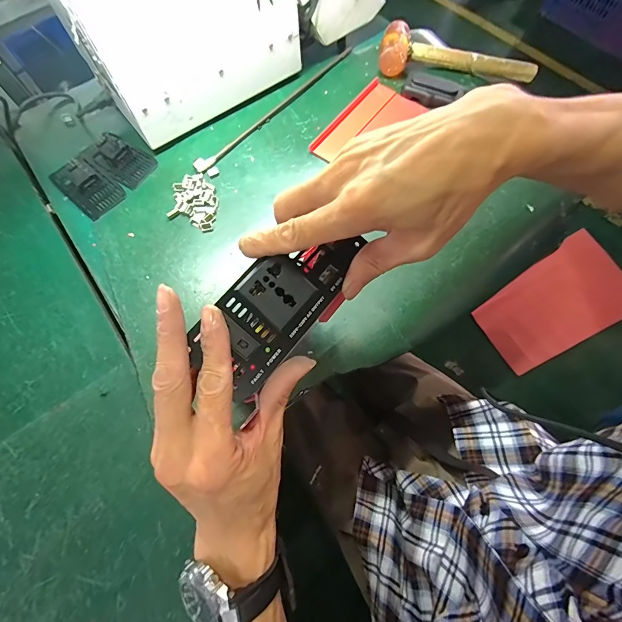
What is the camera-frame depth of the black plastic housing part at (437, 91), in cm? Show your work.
Edge pixels: (406, 79), (462, 95)
Physical span parallel to the image plane: about 10.5 cm
Apparent span = sqrt((462 - 406)^2 + (95 - 79)^2) = 58 px
Focal length: about 350 px
Distance from the camera = focal length * physical span / apparent span = 350 * 10.5 / 58 = 63.4 cm
